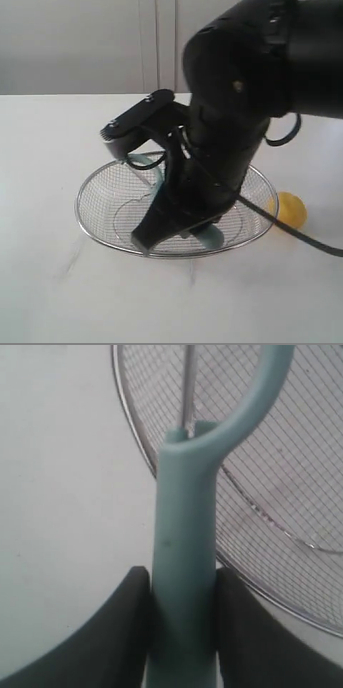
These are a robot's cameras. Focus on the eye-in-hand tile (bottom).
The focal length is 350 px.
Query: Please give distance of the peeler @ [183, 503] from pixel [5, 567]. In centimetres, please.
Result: ~21 cm
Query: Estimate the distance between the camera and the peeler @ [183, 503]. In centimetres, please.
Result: ~10 cm
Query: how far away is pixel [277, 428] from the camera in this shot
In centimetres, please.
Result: ~26 cm
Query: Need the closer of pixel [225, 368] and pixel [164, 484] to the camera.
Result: Pixel [164, 484]
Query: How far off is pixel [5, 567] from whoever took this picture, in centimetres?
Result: ~26 cm
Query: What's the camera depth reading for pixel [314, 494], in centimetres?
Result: ~27 cm
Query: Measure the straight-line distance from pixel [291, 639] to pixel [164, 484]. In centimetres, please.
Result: ~5 cm
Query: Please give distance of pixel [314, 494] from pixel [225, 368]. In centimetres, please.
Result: ~12 cm
